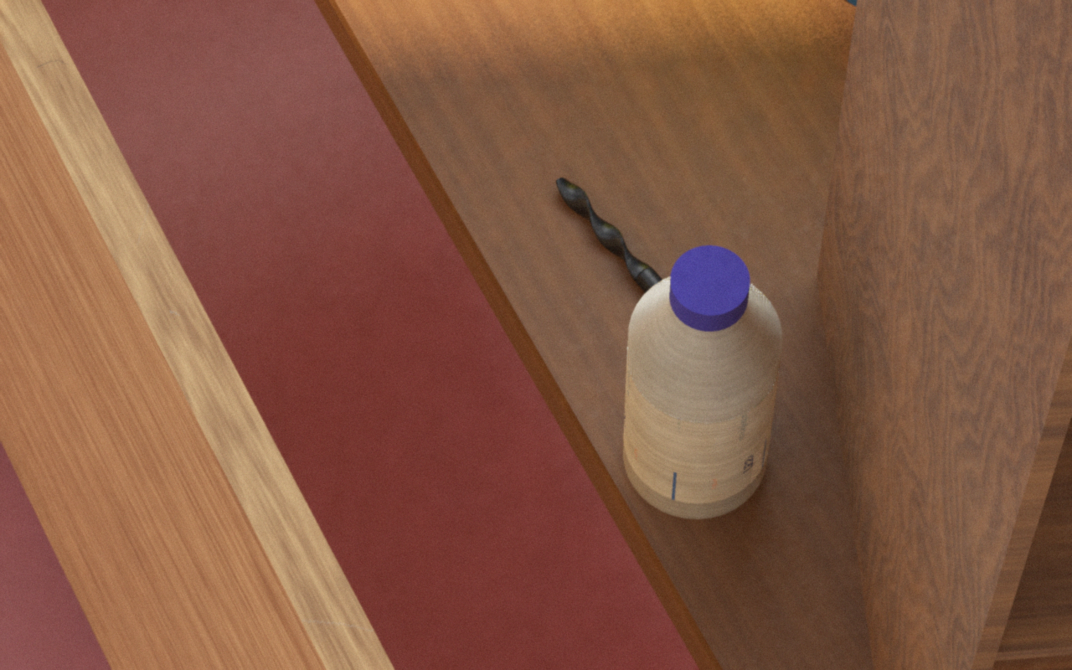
The range from the camera to the bottle at pixel column 701, row 386 is 1.2 m.
Comparing the surface at column 635, row 351 and the surface at column 592, row 491, the more distant object is the surface at column 592, row 491.
Of the surface at column 919, row 214 and the surface at column 863, row 562, the camera is closer to the surface at column 919, row 214.
Relative to the camera, the surface at column 103, row 193 sits at a depth of 1.2 m.
